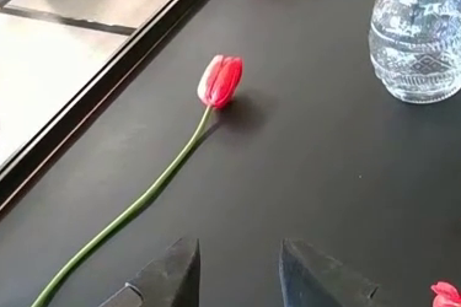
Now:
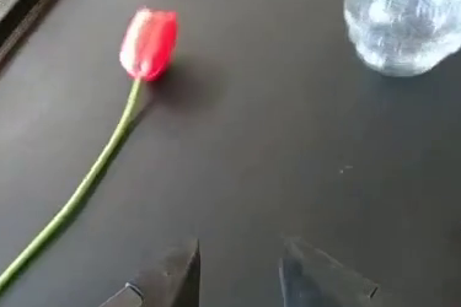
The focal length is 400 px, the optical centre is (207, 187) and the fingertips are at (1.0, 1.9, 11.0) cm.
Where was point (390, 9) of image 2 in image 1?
[402, 51]
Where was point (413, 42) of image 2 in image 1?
[426, 75]
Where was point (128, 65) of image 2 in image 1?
[202, 96]
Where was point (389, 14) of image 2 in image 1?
[402, 55]
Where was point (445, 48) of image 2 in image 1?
[455, 80]
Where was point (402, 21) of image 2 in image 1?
[414, 60]
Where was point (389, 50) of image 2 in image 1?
[406, 83]
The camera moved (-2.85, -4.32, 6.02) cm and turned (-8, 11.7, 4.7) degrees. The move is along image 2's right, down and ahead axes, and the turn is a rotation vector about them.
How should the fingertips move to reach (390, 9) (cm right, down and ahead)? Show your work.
In image 1: (402, 51)
Lens distortion: small
With the camera's turn undone = (402, 51) rotated by (8, -11.7, -4.7) degrees = (304, -15)
Parallax in x = 304 - 390 = -86 px
Pixels from centre = 304 - 207 = 97 px
Depth = (focal length * move right - pixels from centre * move ahead) / parallax = (400 * (-2.85) - 97 * 6.02) / (-86) = (-1140 - 583.94) / (-86) = -1723.94 / (-86) = 20.0 cm
Right of the camera ~ 9.2 cm
Down from the camera ~ -9.1 cm
From the fingertips = (right, down, depth) - fingertips = (9.2, -9.1, 20.0) - (1.0, 1.9, 11.0) = (8.2, -11.0, 9.0) cm
Between the fingers? no
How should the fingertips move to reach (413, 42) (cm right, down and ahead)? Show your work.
In image 1: (426, 75)
Lens distortion: small
With the camera's turn undone = (426, 75) rotated by (8, -11.7, -4.7) degrees = (326, 10)
Parallax in x = 326 - 413 = -87 px
Pixels from centre = 326 - 207 = 119 px
Depth = (focal length * move right - pixels from centre * move ahead) / parallax = (400 * (-2.85) - 119 * 6.02) / (-87) = (-1140 - 716.38) / (-87) = -1856.38 / (-87) = 21.3 cm
Right of the camera ~ 11.0 cm
Down from the camera ~ -7.9 cm
From the fingertips = (right, down, depth) - fingertips = (11.0, -7.9, 21.3) - (1.0, 1.9, 11.0) = (10.0, -9.8, 10.3) cm
Between the fingers? no
